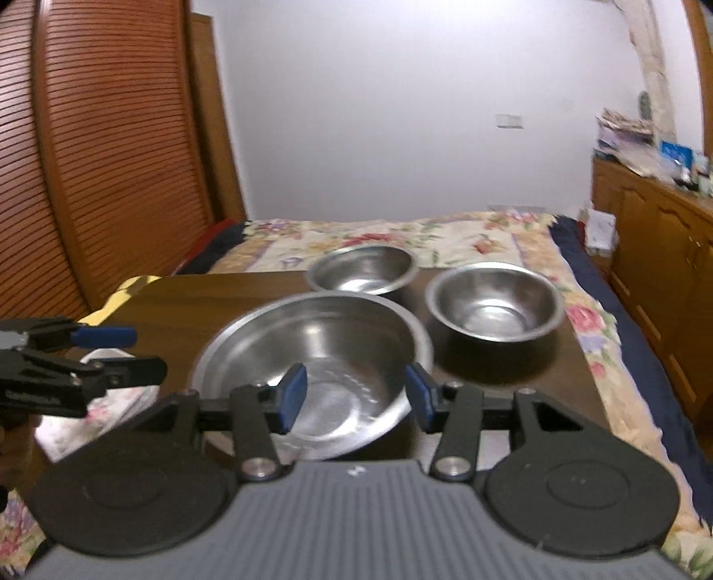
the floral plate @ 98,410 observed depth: 0.24 metres.
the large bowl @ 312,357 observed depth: 0.28 metres.
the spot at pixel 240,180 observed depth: 2.35 metres.
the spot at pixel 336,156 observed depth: 2.07 metres.
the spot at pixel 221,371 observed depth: 0.23 metres.
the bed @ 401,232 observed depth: 1.33 metres.
